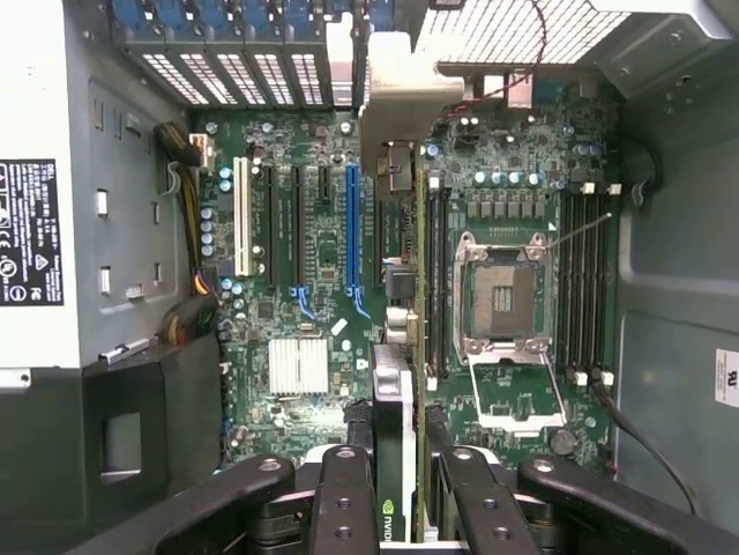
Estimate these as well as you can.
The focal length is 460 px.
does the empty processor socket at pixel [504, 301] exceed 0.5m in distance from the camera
no
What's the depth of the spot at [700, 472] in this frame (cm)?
about 27.2cm
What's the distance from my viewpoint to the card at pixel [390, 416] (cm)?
about 13.0cm
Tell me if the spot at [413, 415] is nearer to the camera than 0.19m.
yes
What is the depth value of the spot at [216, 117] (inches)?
about 13.4in
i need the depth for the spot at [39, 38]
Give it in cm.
about 19.4cm
